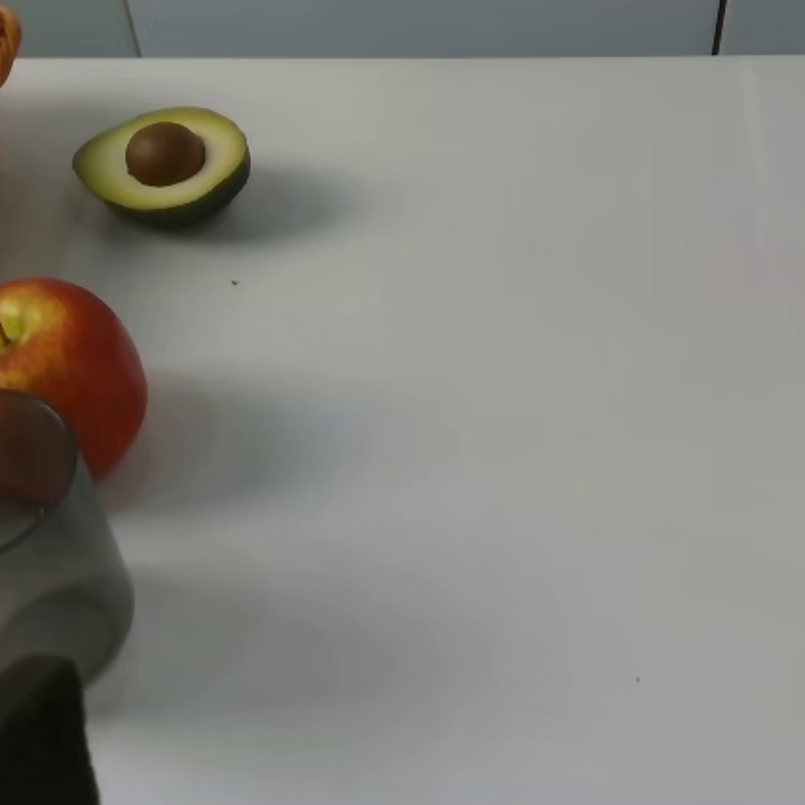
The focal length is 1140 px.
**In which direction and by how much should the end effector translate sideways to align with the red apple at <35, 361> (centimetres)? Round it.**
16 to the left

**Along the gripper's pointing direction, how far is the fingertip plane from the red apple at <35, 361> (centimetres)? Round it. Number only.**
29

